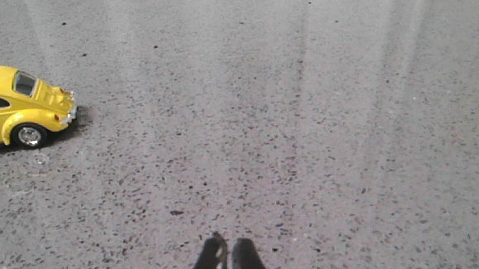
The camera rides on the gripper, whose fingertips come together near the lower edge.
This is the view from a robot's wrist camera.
**fingers -> the yellow beetle near 8,106: lateral, vertical, depth?**
left 5 inches, up 1 inch and forward 5 inches

